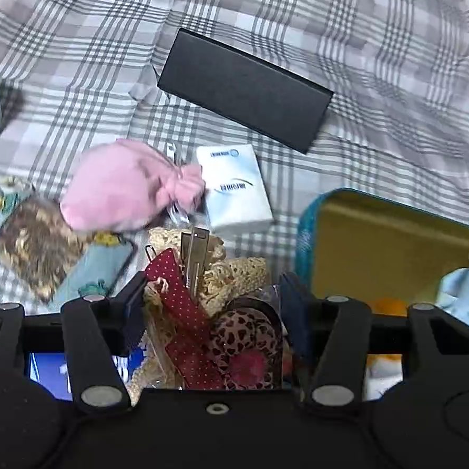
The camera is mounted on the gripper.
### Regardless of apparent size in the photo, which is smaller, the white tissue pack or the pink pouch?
the white tissue pack

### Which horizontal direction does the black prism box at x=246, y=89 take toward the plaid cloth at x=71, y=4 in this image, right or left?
left

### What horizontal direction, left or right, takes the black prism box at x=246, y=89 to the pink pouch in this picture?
left

